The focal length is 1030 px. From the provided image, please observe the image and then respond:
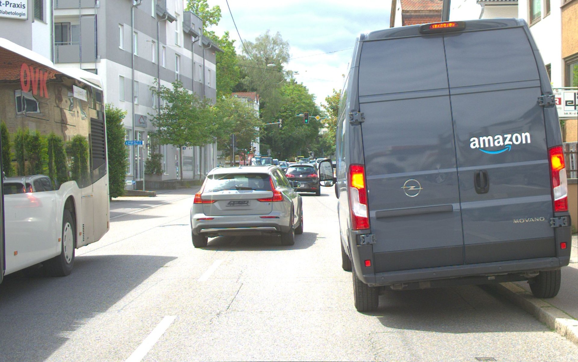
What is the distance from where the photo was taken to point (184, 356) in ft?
26.4

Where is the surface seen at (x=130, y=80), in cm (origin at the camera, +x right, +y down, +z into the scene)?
(-877, -541, 5792)

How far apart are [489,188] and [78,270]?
7.23 metres

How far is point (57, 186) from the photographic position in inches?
521

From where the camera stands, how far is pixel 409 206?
9425 mm

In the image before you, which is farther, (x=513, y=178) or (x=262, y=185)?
(x=262, y=185)

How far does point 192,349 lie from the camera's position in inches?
331

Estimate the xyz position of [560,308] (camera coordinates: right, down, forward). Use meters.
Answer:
(2.55, 1.21, 9.63)

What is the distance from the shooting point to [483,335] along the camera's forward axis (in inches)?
352

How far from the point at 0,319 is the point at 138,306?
1.39 m

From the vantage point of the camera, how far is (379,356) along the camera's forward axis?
8.04 metres

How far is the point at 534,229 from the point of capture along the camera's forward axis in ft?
30.8

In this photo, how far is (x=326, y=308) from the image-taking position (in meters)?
10.5

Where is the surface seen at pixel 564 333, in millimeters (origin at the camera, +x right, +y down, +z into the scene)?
(2403, 1345, 8947)

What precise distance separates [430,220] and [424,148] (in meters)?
0.66

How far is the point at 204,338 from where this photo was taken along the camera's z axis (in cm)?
894

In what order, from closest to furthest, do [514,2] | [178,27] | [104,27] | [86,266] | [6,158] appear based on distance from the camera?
[6,158], [86,266], [514,2], [104,27], [178,27]

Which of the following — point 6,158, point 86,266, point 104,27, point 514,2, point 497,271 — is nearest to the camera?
point 497,271

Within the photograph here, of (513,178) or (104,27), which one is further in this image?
(104,27)

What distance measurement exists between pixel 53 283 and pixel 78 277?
2.67 ft

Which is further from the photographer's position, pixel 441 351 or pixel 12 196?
pixel 12 196

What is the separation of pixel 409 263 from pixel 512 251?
3.07 feet

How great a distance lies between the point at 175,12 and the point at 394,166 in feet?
191
